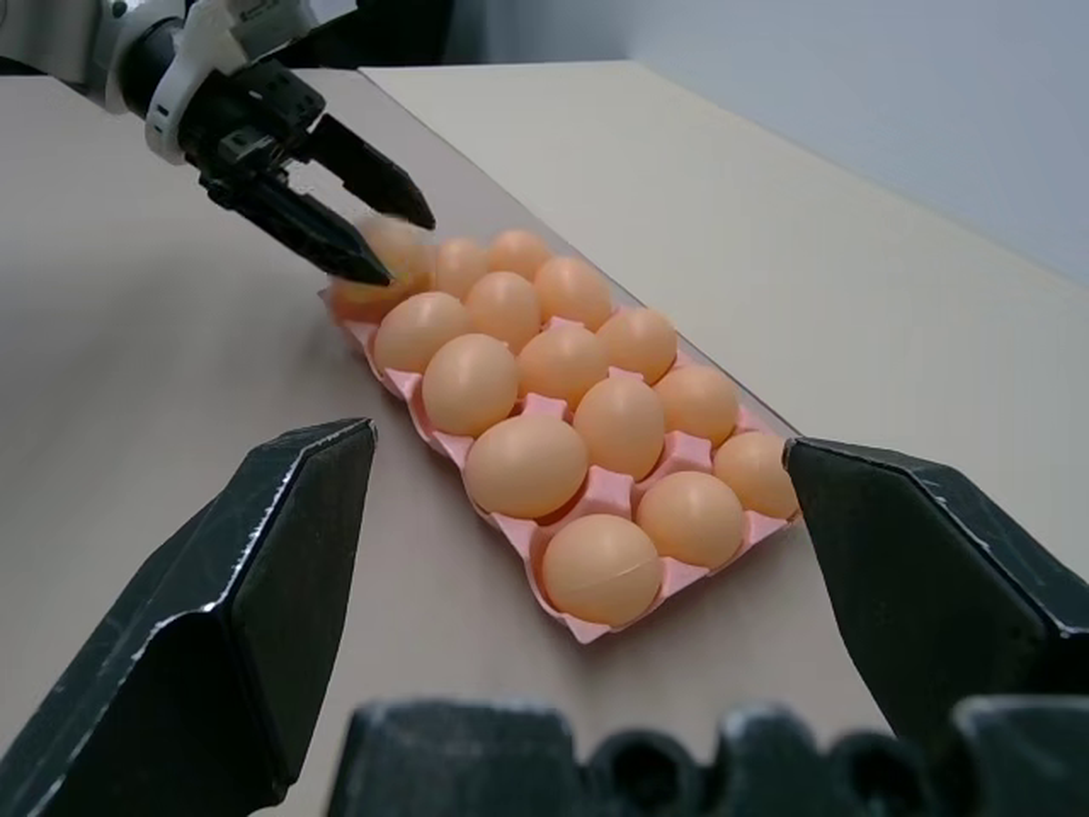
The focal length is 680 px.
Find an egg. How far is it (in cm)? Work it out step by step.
Location: (599, 565)
Edges: (544, 557), (661, 580)
Span in the image = sqrt((661 - 544)^2 + (580 - 557)^2) = 119 px
Real span ≈ 4.0 cm
Distance from the camera = focal length * real span / span in the image = 680 * 4.0 / 119 = 22.9 cm
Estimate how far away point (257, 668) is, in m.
0.06
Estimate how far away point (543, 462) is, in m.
0.25
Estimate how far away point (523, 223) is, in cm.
50.2
